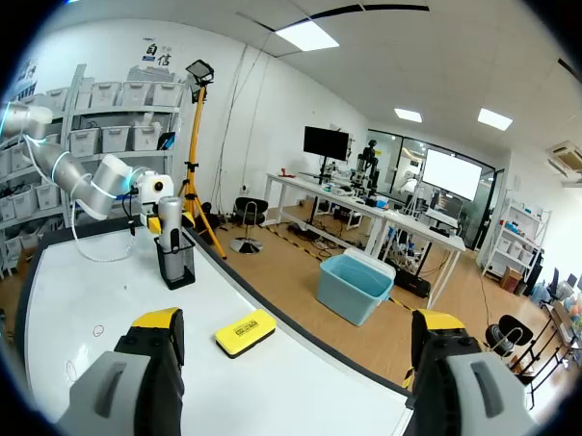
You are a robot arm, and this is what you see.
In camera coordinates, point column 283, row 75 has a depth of 283cm.
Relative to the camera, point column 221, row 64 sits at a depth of 203cm.
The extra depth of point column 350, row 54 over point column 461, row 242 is 80cm.
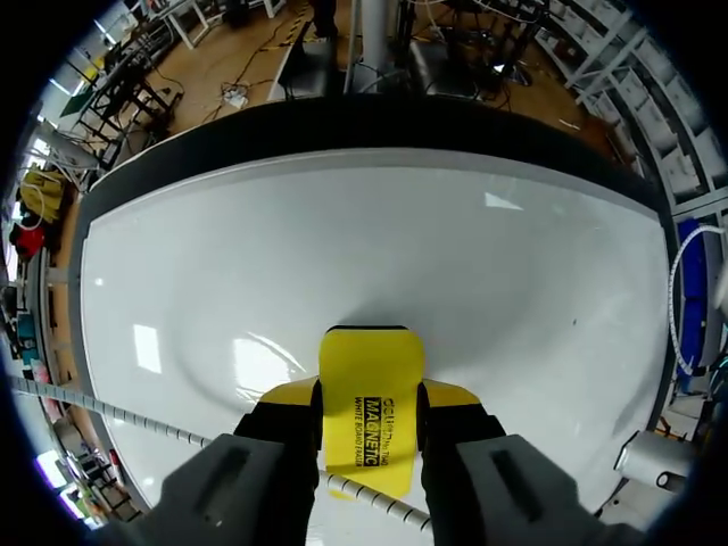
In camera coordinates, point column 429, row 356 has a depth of 14cm.
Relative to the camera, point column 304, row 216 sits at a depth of 14cm.
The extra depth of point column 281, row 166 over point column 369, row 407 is 5cm.
